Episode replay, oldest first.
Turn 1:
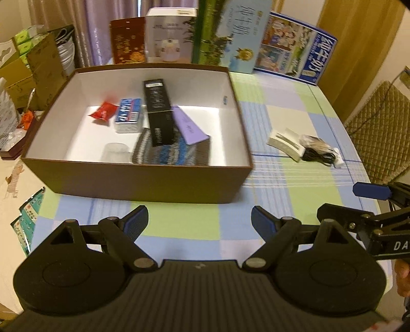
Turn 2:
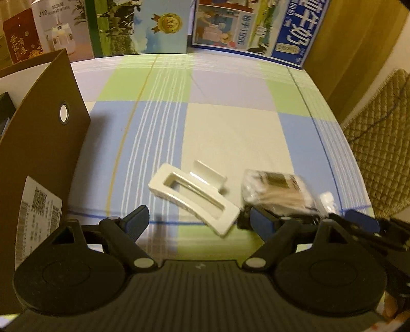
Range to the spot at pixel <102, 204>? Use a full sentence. The depth of the spot at pixel <102, 204> is 7.2 inches.
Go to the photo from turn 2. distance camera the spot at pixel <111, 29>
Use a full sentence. The spot at pixel <111, 29> lies at roughly 10.9 inches from the camera.
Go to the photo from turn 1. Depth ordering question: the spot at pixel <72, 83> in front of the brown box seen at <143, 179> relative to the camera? no
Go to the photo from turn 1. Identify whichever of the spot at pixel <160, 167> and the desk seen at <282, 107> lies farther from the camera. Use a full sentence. Measured from the camera, the farther of the spot at pixel <160, 167> and the desk seen at <282, 107> is the desk seen at <282, 107>.
